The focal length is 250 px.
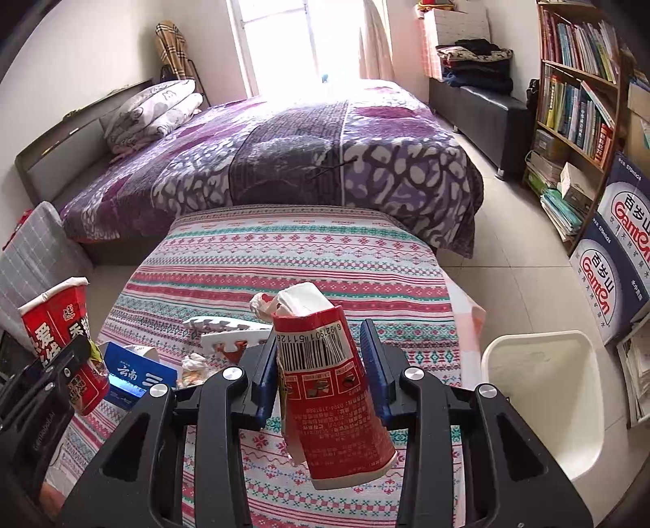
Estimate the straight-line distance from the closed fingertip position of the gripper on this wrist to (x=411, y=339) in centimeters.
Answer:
18.5

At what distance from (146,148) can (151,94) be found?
45.9cm

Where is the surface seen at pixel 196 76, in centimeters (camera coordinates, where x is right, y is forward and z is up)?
(-136.3, 182.3, 200.0)

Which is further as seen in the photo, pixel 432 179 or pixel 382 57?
pixel 382 57

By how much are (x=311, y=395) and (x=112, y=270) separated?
133.5 cm

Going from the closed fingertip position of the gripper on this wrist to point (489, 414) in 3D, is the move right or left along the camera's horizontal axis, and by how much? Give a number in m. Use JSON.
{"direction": "right", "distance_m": 0.047}

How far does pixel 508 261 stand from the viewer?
2.145ft

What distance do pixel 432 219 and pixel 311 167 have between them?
0.275m

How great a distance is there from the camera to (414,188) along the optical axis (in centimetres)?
46.7

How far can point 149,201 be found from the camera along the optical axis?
596 mm

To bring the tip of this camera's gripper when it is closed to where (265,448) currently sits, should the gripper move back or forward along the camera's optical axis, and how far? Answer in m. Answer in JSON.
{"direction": "forward", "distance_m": 0.081}

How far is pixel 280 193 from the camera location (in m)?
0.524

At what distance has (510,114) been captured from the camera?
707 mm

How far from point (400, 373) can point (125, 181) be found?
3.402ft

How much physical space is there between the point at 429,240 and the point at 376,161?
194 mm

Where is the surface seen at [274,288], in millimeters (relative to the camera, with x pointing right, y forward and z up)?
(-74, 356, -33)

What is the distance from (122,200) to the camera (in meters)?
0.618

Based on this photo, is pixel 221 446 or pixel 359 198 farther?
pixel 359 198

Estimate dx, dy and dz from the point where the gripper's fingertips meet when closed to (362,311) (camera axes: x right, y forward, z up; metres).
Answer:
(0.046, 0.185, -0.022)

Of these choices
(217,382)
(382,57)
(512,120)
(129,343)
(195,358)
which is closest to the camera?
(217,382)

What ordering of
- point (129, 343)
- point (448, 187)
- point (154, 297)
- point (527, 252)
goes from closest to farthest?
point (129, 343) → point (154, 297) → point (448, 187) → point (527, 252)

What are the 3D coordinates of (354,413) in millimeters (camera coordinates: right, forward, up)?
(11, 84, -57)

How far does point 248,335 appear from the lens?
0.271m

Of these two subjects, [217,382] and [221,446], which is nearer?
[221,446]

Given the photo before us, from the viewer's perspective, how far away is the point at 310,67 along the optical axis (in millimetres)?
1898

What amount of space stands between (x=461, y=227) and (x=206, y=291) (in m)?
0.524

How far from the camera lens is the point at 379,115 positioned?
616mm
